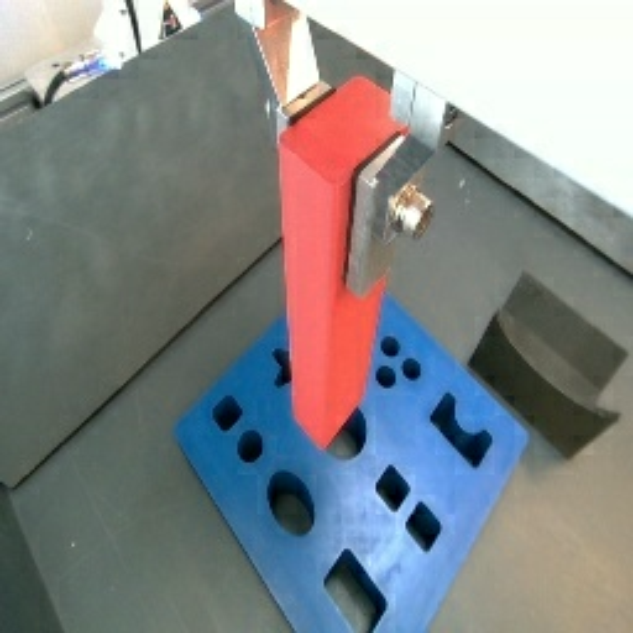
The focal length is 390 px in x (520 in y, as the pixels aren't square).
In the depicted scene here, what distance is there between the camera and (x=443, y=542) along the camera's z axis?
1.002 ft

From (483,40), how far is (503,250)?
1.617 feet

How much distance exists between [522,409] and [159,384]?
1.264 ft

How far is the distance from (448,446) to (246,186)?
1.029 ft

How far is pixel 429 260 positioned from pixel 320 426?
337mm

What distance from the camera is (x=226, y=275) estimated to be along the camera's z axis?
46.8 centimetres

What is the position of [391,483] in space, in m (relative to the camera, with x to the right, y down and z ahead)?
(0.075, 0.111, 0.348)

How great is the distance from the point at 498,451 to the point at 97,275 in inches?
15.54

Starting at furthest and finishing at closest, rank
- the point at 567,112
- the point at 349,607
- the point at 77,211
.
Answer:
the point at 77,211 > the point at 349,607 > the point at 567,112

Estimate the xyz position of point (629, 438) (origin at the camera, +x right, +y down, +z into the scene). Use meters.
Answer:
(0.331, 0.093, 0.396)

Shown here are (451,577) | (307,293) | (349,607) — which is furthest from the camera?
(349,607)

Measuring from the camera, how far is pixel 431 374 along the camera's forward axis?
371 millimetres

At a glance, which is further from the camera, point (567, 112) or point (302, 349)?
point (302, 349)

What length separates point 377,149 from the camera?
0.397 ft

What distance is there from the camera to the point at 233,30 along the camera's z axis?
437 millimetres

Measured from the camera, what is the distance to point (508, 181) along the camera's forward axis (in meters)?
0.555

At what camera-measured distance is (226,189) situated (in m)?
0.454

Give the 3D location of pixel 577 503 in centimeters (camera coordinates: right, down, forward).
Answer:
(25.7, 13.3, 36.8)

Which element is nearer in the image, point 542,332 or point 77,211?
point 77,211

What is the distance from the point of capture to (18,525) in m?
0.352

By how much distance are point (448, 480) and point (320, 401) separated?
0.615 ft

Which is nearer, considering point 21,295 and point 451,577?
point 451,577

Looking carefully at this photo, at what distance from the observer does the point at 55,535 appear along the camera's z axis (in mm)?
351
